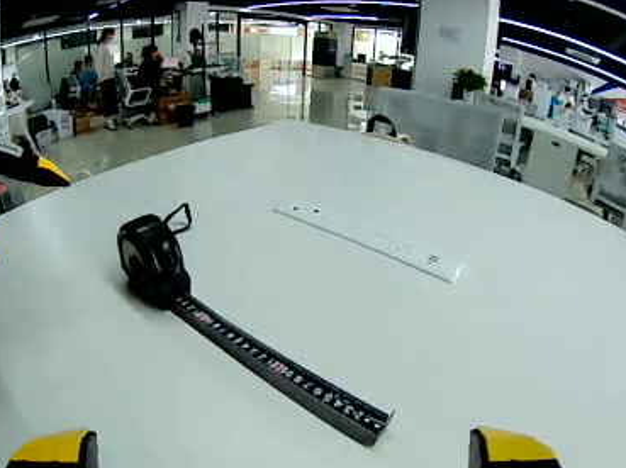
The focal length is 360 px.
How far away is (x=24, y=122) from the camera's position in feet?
10.21

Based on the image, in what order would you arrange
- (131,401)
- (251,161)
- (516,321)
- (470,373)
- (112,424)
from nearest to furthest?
(112,424)
(131,401)
(470,373)
(516,321)
(251,161)

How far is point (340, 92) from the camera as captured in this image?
5318mm

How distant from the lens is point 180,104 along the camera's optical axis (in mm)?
4275

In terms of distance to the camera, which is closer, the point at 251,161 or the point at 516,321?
the point at 516,321

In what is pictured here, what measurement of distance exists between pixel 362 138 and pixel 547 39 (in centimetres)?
644.3

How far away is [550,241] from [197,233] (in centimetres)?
61.8

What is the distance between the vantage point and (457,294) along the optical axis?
1.346 ft

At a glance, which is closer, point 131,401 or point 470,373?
point 131,401

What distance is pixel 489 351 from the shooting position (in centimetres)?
32.7

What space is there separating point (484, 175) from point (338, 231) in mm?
573

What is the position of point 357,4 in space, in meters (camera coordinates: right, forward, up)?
(0.808, 5.147, 3.905)

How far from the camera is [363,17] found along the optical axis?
5.26 metres

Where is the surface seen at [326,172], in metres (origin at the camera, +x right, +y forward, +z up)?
(0.030, 0.755, 0.132)

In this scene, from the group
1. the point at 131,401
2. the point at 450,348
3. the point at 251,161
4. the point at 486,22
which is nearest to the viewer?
the point at 131,401

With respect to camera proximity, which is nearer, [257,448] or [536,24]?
[257,448]

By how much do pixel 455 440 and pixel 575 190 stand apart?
3356mm

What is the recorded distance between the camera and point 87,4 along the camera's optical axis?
427.0cm

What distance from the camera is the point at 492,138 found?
982mm

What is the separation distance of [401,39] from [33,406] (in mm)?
6264

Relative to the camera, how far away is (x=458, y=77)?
128.98 inches

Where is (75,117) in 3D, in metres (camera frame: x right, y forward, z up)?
(-3.268, 4.044, 1.724)

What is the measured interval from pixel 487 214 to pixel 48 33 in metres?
6.76
